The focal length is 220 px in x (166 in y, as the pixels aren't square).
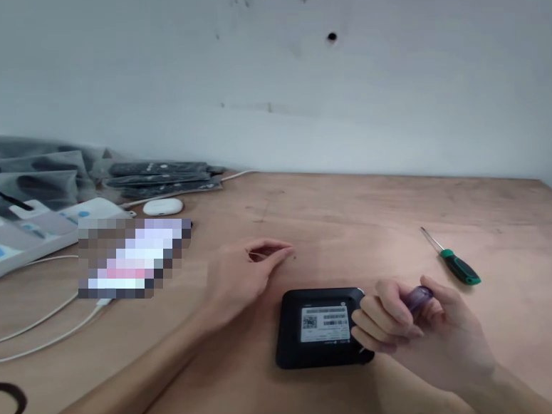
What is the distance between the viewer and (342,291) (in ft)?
0.923

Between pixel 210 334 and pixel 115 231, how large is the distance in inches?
10.73

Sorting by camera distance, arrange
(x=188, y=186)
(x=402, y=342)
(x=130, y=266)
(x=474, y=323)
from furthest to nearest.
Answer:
1. (x=188, y=186)
2. (x=130, y=266)
3. (x=402, y=342)
4. (x=474, y=323)

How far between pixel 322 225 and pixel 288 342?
0.237 m

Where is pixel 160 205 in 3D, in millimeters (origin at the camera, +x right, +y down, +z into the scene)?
(-197, 2, 489)

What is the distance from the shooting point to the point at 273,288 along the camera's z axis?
324 millimetres

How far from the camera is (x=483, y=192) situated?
0.434 metres

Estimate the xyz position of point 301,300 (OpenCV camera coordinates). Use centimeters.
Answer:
(3.2, 16.2, 28.1)

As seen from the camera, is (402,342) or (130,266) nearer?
(402,342)

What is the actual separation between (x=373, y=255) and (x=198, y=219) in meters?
0.330

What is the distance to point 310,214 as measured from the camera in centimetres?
43.3

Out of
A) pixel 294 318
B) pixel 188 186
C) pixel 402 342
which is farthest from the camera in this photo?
pixel 188 186

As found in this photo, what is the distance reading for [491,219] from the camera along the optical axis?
36.4cm

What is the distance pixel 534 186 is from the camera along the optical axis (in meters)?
0.437

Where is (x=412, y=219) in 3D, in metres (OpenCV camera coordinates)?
(0.266, 0.031, 0.388)

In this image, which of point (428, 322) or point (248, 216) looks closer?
point (428, 322)

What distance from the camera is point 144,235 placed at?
42.5 cm

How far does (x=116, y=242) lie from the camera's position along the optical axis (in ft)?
1.369

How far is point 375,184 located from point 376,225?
0.172 metres

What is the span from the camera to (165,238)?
1.450 ft

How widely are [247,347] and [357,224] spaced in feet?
0.944

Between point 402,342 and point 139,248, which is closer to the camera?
point 402,342

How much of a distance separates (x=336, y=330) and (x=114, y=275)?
34.6 centimetres
